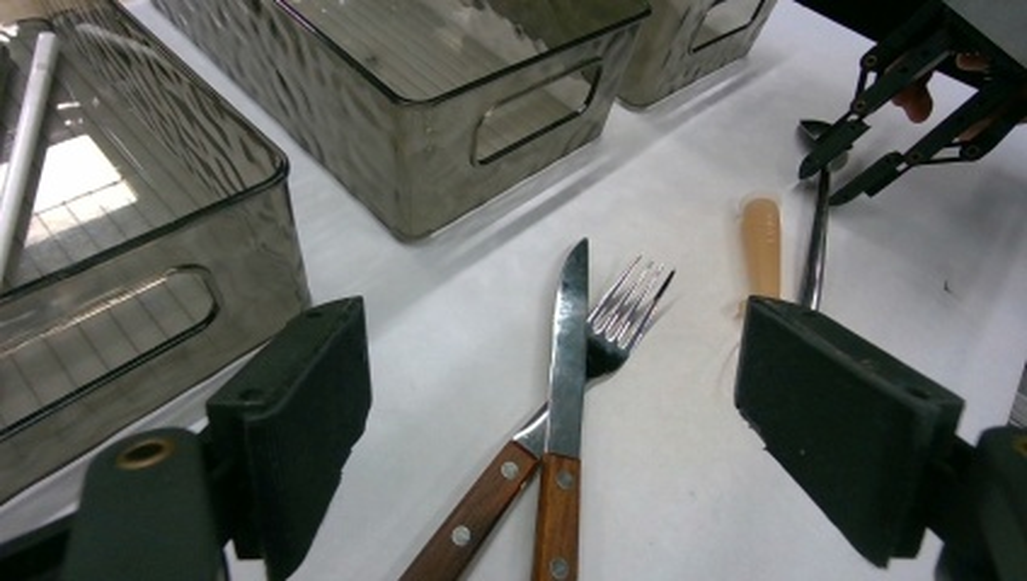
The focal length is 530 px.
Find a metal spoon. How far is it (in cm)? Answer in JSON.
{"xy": [810, 289], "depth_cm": 26.7}
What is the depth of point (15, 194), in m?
0.214
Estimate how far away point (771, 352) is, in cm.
9.0
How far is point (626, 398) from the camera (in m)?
0.215
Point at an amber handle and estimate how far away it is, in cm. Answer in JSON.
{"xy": [446, 553], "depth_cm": 16.3}
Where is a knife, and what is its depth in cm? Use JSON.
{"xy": [565, 432], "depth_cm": 19.5}
